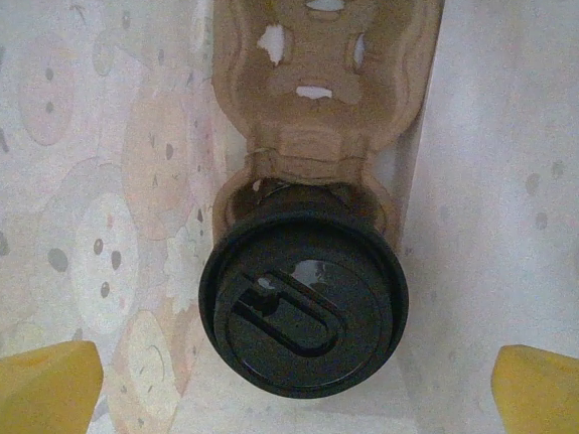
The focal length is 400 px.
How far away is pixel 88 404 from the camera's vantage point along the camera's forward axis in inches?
3.52

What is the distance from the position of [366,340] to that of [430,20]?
14.5cm

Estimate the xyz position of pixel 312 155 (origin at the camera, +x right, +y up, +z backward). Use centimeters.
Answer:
(1.3, 3.3, -21.6)

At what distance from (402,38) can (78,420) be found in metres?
0.193

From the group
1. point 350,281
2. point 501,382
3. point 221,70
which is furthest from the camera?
point 221,70

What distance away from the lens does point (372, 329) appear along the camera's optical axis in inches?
6.29

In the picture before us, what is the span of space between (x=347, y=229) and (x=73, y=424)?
0.370ft

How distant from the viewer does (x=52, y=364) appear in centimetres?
7.8

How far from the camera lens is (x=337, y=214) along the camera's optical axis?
0.163 meters

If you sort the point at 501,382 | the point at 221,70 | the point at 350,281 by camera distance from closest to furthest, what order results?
1. the point at 501,382
2. the point at 350,281
3. the point at 221,70

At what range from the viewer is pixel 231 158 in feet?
0.832

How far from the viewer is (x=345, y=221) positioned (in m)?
0.162

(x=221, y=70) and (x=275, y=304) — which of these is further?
(x=221, y=70)

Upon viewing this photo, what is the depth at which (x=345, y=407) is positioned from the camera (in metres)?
0.194

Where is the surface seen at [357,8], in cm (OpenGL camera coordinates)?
(3.4, 10.4, -19.7)

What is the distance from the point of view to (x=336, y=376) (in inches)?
6.67

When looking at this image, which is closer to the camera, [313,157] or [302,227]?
[302,227]

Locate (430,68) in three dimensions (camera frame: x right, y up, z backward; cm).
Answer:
(6.7, 7.0, -18.6)

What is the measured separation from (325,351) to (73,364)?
106 millimetres

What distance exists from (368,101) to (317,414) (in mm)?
162

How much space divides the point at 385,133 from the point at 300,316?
0.106 meters

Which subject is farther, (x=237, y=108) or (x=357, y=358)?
(x=237, y=108)

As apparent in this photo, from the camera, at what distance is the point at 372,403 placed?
0.646 feet
